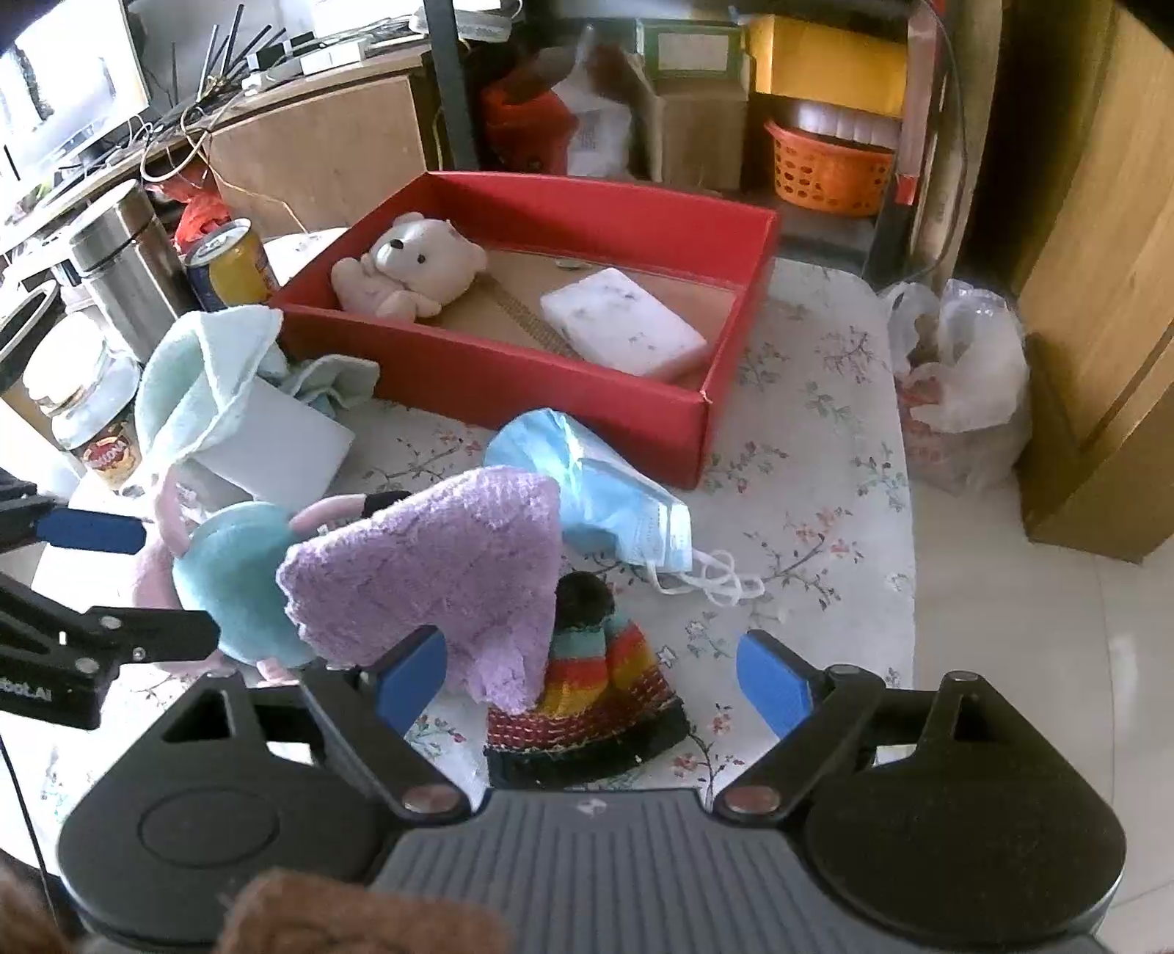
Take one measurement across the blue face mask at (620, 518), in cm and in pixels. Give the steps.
Physical size ≈ 13.5 cm
Edges: (503, 429), (731, 604)
Apparent size = √((731 − 503)² + (604 − 429)²) = 287 px
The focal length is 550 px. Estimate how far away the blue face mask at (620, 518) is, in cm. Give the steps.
Distance from the camera = focal length × physical size ÷ apparent size = 550 × 13.5 ÷ 287 = 25.9 cm
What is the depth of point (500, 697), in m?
0.192
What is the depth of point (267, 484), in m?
0.249
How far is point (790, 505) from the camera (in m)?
0.261
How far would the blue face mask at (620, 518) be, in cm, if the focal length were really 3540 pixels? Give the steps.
Distance from the camera = focal length × physical size ÷ apparent size = 3540 × 13.5 ÷ 287 = 166.5 cm
